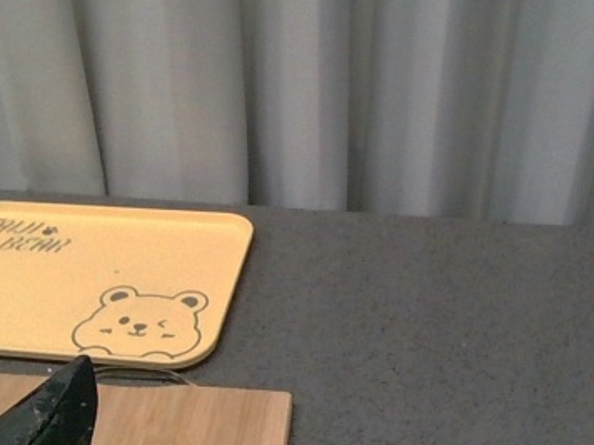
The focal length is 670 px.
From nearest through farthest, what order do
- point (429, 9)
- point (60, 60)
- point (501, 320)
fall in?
point (501, 320) → point (429, 9) → point (60, 60)

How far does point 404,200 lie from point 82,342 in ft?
1.221

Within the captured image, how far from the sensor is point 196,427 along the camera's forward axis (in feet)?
1.443

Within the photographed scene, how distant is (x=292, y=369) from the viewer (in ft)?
1.670

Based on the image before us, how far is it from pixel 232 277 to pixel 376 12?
0.295 m

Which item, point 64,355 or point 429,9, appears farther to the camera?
point 429,9

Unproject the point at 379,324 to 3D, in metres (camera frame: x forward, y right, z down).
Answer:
(0.555, 0.069, 0.085)

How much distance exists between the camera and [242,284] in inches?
23.98

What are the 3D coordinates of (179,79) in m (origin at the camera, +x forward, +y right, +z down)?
(0.661, -0.117, -0.143)

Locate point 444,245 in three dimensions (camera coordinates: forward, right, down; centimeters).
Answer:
(66.8, 14.8, 2.3)

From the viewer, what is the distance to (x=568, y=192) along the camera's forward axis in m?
0.687

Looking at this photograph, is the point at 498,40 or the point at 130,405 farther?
the point at 498,40

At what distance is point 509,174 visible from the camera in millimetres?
713

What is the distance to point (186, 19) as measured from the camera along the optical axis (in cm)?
63.1

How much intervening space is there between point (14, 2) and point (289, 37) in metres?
0.263

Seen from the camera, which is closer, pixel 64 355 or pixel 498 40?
pixel 64 355

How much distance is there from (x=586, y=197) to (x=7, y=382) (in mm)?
582

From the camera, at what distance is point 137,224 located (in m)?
0.701

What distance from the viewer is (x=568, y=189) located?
2.247 feet

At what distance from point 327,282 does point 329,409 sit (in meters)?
0.159

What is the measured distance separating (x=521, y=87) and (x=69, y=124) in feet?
1.545

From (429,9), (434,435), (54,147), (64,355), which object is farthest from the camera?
(54,147)

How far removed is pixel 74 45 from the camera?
670 mm
